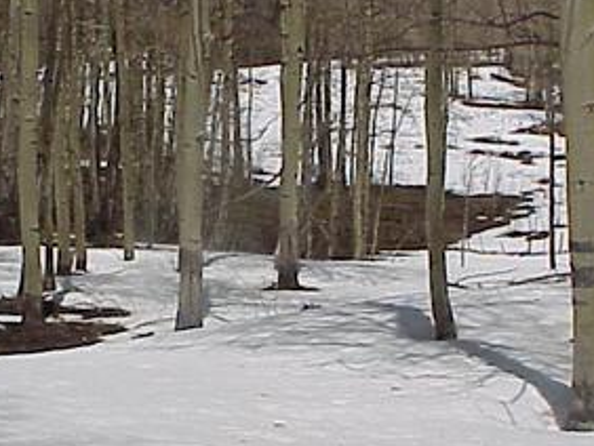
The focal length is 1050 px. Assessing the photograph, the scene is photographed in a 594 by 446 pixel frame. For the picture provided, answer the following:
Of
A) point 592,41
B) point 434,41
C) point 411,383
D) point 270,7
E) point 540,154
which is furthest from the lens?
point 540,154

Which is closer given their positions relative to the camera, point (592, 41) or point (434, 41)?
point (592, 41)

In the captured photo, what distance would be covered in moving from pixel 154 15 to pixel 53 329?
10.7 metres

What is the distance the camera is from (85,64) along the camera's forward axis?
2172 centimetres

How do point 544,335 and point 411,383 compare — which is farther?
point 544,335

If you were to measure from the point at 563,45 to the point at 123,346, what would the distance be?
487cm

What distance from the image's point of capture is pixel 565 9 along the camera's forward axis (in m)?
6.24

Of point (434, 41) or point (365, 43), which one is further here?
point (365, 43)

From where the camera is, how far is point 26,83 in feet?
37.1

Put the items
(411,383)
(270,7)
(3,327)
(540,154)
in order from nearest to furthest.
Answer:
(411,383)
(3,327)
(270,7)
(540,154)

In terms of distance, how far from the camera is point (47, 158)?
15.9m

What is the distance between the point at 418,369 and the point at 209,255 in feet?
40.8

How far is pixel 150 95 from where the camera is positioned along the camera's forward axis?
83.8 ft

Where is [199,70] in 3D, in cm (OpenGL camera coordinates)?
(-93, 144, -992)

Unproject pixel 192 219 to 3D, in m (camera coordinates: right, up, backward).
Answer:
(-1.00, 0.03, -10.03)

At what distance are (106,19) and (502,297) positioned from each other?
11843mm

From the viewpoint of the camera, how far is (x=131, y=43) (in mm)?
20098

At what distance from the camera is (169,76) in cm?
2834

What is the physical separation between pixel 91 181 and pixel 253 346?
18070 mm

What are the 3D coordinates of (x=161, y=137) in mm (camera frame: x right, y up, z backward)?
(-3479, 2178, -26704)

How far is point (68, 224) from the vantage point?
16.5 metres

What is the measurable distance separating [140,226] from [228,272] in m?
9.22

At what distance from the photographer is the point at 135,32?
20.6m
